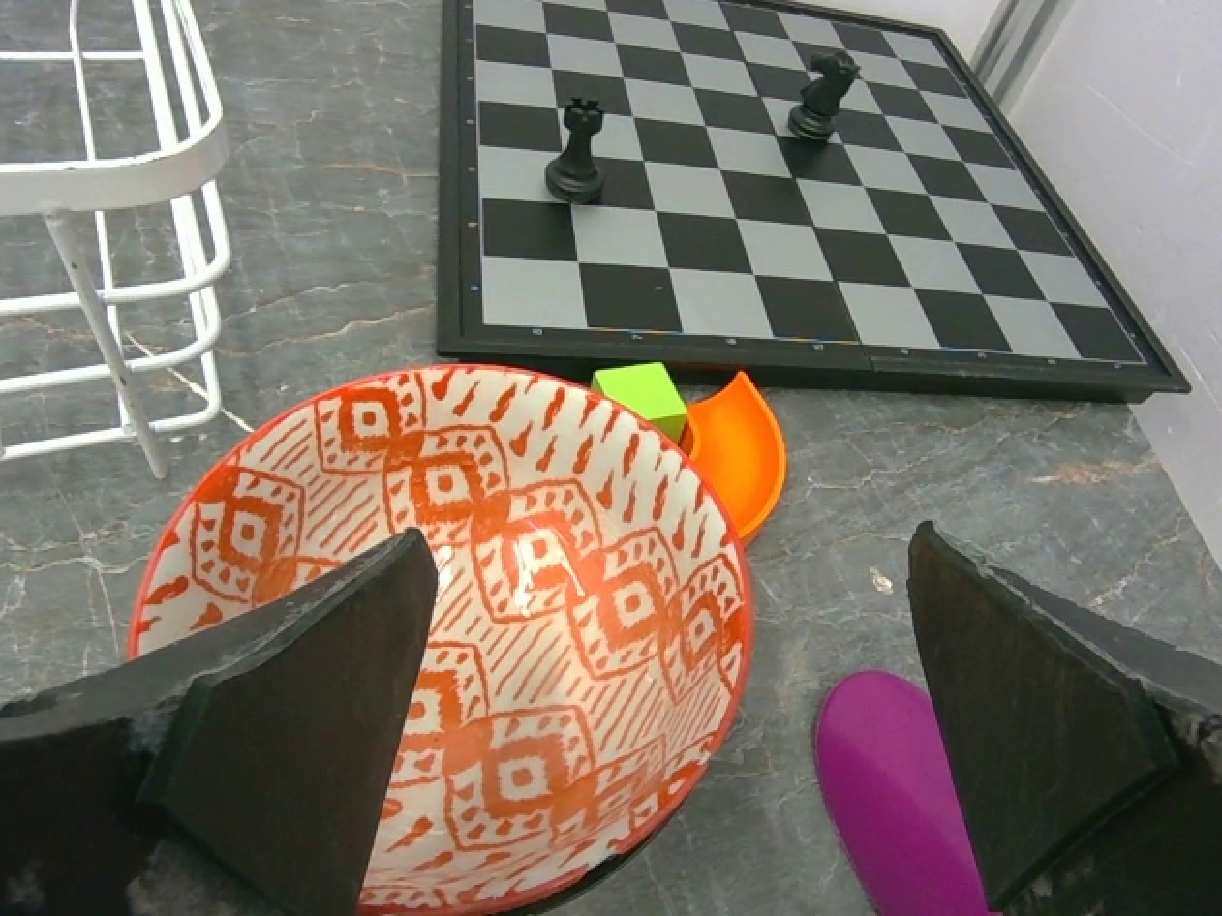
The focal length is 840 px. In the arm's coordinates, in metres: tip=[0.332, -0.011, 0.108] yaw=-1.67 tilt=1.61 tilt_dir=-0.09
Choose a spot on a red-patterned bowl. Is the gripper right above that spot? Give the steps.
Red-patterned bowl: at (587, 655)
Going straight down, the gripper lands at: (610, 692)
Offset right in the picture ≈ -0.005 m
Offset up in the picture ≈ 0.011 m
Picture right, in the arm's axes = (cos(yaw), sin(yaw)) = (cos(-1.67), sin(-1.67)) = (-0.099, -0.995)
Picture up, in the arm's axes = (-sin(yaw), cos(yaw)) = (0.995, -0.099)
Move = offset right · picture right + offset up · picture up = -0.005 · (-0.099, -0.995) + 0.011 · (0.995, -0.099) = (0.011, 0.004) m
Goal = tip + move = (0.332, -0.011) + (0.011, 0.004) = (0.343, -0.007) m
Length of the move = √(0.011² + 0.004²) = 0.012 m
Lined up (within 0.02 m)? 0.012 < 0.02, so yes
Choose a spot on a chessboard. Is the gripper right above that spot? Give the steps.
Chessboard: at (860, 258)
Going straight down, the gripper lands at: (610, 692)
Offset right in the picture ≈ 0.100 m
Offset up in the picture ≈ 0.212 m
Picture right, in the arm's axes = (cos(yaw), sin(yaw)) = (cos(-1.67), sin(-1.67)) = (-0.099, -0.995)
Picture up, in the arm's axes = (-sin(yaw), cos(yaw)) = (0.995, -0.099)
Move = offset right · picture right + offset up · picture up = 0.100 · (-0.099, -0.995) + 0.212 · (0.995, -0.099) = (0.201, -0.120) m
Goal = tip + move = (0.332, -0.011) + (0.201, -0.120) = (0.533, -0.131) m
Length of the move = √(0.201² + (-0.120)²) = 0.234 m
Lined up (within 0.02 m)? 0.234 ≥ 0.02, so no
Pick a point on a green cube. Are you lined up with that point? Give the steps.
Green cube: at (638, 384)
Going straight down, the gripper lands at: (610, 692)
Offset right in the picture ≈ 0.006 m
Offset up in the picture ≈ 0.113 m
Picture right, in the arm's axes = (cos(yaw), sin(yaw)) = (cos(-1.67), sin(-1.67)) = (-0.099, -0.995)
Picture up, in the arm's axes = (-sin(yaw), cos(yaw)) = (0.995, -0.099)
Move = offset right · picture right + offset up · picture up = 0.006 · (-0.099, -0.995) + 0.113 · (0.995, -0.099) = (0.112, -0.017) m
Goal = tip + move = (0.332, -0.011) + (0.112, -0.017) = (0.444, -0.028) m
Length of the move = √(0.112² + (-0.017)²) = 0.113 m
Lined up (within 0.02 m)? 0.113 ≥ 0.02, so no
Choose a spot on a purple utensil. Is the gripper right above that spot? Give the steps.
Purple utensil: at (878, 746)
Going straight down, the gripper lands at: (610, 692)
Offset right in the picture ≈ 0.081 m
Offset up in the picture ≈ 0.006 m, after correcting for the viewing angle (in raw pixels, the point is below the landing spot)
Picture right, in the arm's axes = (cos(yaw), sin(yaw)) = (cos(-1.67), sin(-1.67)) = (-0.099, -0.995)
Picture up, in the arm's axes = (-sin(yaw), cos(yaw)) = (0.995, -0.099)
Move = offset right · picture right + offset up · picture up = 0.081 · (-0.099, -0.995) + 0.006 · (0.995, -0.099) = (-0.002, -0.081) m
Goal = tip + move = (0.332, -0.011) + (-0.002, -0.081) = (0.330, -0.092) m
Length of the move = √((-0.002)² + (-0.081)²) = 0.081 m
Lined up (within 0.02 m)? 0.081 ≥ 0.02, so no
